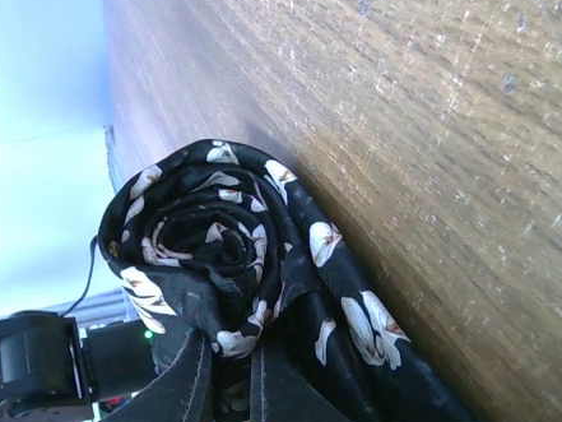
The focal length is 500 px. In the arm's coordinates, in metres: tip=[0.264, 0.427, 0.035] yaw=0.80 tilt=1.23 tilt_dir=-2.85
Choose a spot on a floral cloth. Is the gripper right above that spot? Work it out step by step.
Floral cloth: at (218, 244)
Going straight down, the gripper lands at: (239, 335)
Offset right in the picture ≈ -0.006 m
Offset up in the picture ≈ 0.028 m
Picture right, in the arm's axes = (cos(yaw), sin(yaw)) = (cos(0.80), sin(0.80)) = (0.697, 0.717)
Picture up, in the arm's axes = (-sin(yaw), cos(yaw)) = (-0.717, 0.697)
Move = offset right * picture right + offset up * picture up = -0.006 * (0.697, 0.717) + 0.028 * (-0.717, 0.697) = (-0.024, 0.015) m
New position = tip + move = (0.264, 0.427) + (-0.024, 0.015) = (0.240, 0.442) m
Distance to move = sqrt((-0.024)^2 + 0.015^2) = 0.028 m
Lined up (within 0.02 m)? 0.028 >= 0.02, so no
